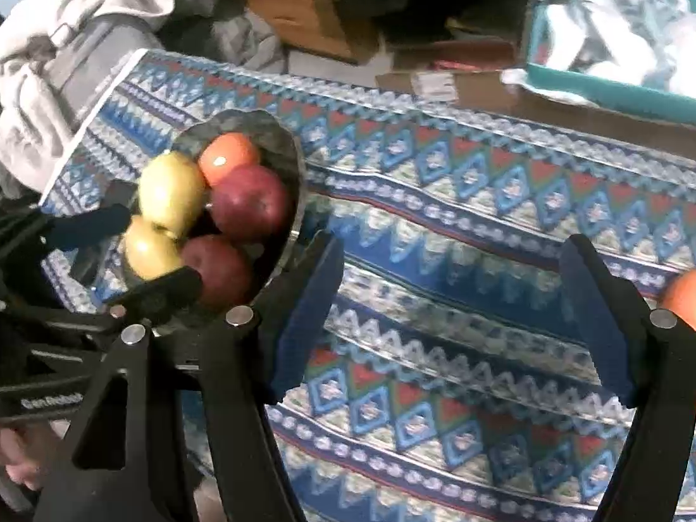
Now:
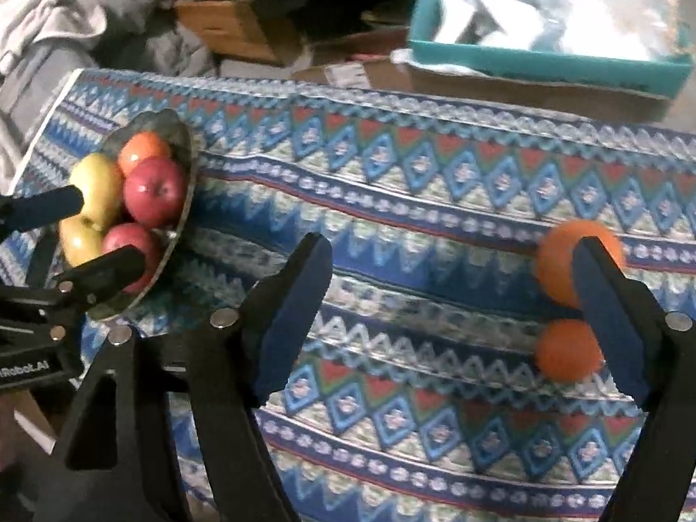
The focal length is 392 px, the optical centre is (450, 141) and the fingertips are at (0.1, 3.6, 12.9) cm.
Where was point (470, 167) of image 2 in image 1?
[602, 207]
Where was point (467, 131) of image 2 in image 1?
[602, 171]
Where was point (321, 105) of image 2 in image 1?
[447, 128]
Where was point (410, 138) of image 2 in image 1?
[544, 173]
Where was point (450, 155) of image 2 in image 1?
[583, 194]
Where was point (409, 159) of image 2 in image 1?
[543, 195]
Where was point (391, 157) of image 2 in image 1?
[524, 191]
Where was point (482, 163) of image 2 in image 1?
[613, 204]
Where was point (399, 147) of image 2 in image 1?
[533, 181]
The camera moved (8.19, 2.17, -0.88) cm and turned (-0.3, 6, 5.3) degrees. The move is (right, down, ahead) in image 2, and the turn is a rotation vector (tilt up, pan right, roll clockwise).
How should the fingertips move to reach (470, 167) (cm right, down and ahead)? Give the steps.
In image 1: (602, 207)
Lens distortion: too large to triangulate
Depth by eye ≈ 32.7 cm
Right of the camera = (x - centre x) · depth / focal length = (470 - 450) · 32.7 / 392 = 1.7 cm
Down from the camera = (y - centre y) · depth / focal length = (167 - 141) · 32.7 / 392 = 2.2 cm
From the fingertips = (right, down, depth) - fingertips = (1.7, 2.2, 32.7) - (0.1, 3.6, 12.9) = (1.6, -1.4, 19.8) cm
Would the fingertips close on that exact spot? no
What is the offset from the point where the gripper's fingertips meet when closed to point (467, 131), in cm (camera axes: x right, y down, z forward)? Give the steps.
In image 1: (602, 171)
Lens distortion: too large to triangulate
Depth by eye ≈ 33.5 cm
Right of the camera = (x - centre x) · depth / focal length = (467 - 450) · 33.5 / 392 = 1.5 cm
Down from the camera = (y - centre y) · depth / focal length = (131 - 141) · 33.5 / 392 = -0.9 cm
From the fingertips = (right, down, depth) - fingertips = (1.5, -0.9, 33.5) - (0.1, 3.6, 12.9) = (1.4, -4.5, 20.6) cm
Would the fingertips close on that exact spot? no
